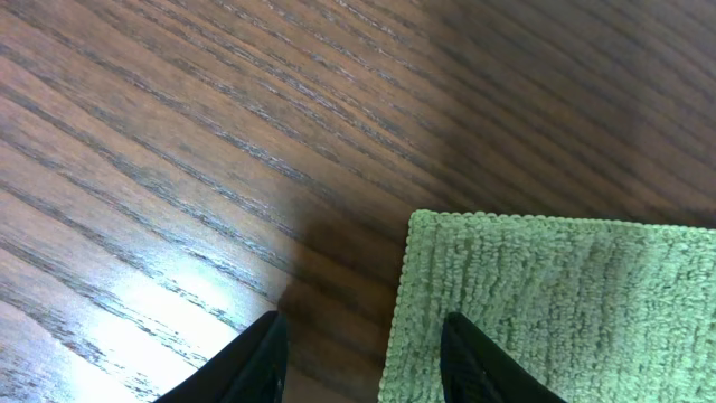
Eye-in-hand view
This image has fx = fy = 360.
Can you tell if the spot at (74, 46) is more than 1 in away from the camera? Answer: yes
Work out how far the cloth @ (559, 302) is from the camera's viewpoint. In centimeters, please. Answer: 10.3 cm
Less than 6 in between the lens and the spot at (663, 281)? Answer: yes
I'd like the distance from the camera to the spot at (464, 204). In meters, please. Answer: 0.102 m
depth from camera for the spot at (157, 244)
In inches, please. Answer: 3.7 in
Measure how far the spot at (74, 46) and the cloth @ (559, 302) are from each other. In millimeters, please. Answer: 147 mm
